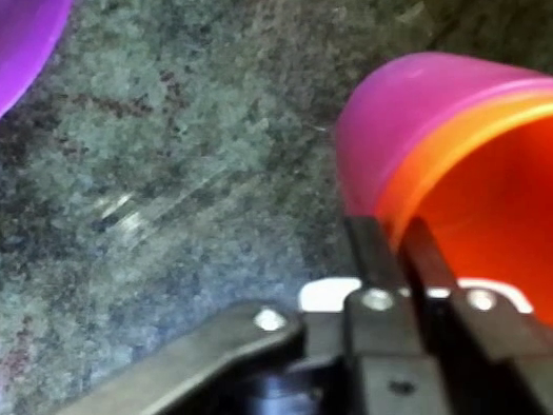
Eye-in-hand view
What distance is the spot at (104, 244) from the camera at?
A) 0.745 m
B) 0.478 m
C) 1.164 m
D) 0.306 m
D
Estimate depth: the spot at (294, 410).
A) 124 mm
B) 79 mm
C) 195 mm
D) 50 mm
A
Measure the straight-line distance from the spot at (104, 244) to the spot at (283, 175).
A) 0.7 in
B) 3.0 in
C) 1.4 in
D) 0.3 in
B
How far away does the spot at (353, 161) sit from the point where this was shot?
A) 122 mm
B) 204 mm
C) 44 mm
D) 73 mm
B
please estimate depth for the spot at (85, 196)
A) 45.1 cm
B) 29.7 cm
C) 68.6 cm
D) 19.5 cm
B
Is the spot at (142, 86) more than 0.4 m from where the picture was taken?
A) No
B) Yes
A
